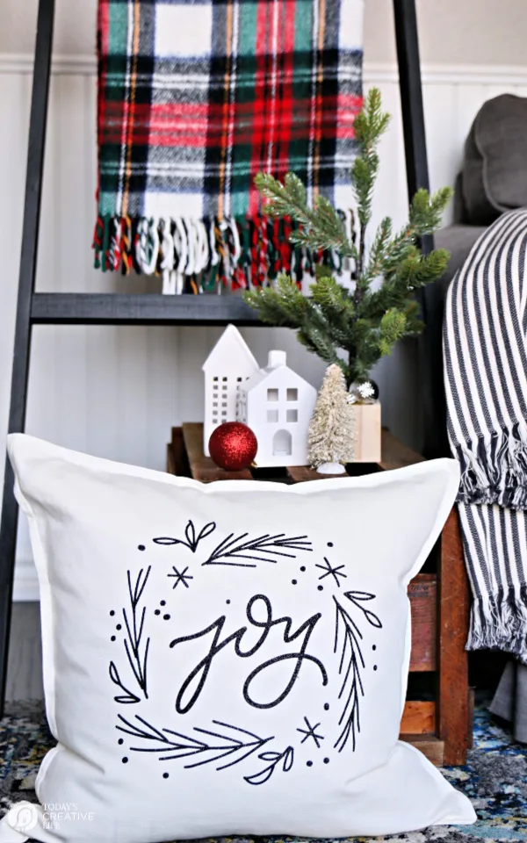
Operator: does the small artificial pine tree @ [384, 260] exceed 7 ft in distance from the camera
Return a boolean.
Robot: false
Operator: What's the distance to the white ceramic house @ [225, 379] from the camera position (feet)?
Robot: From where the picture was taken, the white ceramic house @ [225, 379] is about 5.4 ft away.
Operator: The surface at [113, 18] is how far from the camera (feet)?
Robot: The surface at [113, 18] sits 5.4 ft from the camera.
